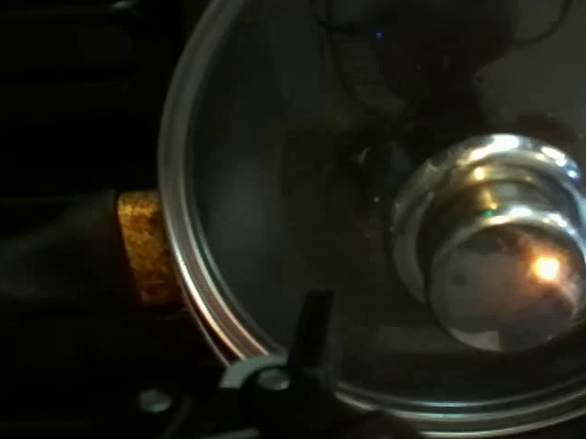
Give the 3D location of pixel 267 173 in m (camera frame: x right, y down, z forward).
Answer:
(-0.007, -0.013, 0.200)

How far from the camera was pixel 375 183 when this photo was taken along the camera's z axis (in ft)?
0.654

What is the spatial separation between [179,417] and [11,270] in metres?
0.141

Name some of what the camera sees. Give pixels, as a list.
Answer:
- shiny knob (510, 282)

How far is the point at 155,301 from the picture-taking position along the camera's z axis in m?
0.230

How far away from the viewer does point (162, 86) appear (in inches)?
10.63

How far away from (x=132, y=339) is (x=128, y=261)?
0.094 meters

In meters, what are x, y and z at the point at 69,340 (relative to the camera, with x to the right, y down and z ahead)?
(-0.098, 0.054, 0.314)

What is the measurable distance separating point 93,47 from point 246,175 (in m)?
0.106

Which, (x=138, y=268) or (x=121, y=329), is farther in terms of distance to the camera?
(x=121, y=329)

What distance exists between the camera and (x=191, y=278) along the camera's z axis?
8.03 inches

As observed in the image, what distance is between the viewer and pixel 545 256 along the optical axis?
16.7 cm

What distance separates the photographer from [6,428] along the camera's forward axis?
0.308 metres

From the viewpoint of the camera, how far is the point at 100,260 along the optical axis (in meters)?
0.224

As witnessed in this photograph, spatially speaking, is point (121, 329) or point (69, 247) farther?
point (121, 329)

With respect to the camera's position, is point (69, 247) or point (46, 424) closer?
point (69, 247)

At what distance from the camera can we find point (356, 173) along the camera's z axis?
0.199m

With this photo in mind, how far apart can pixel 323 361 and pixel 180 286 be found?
88mm
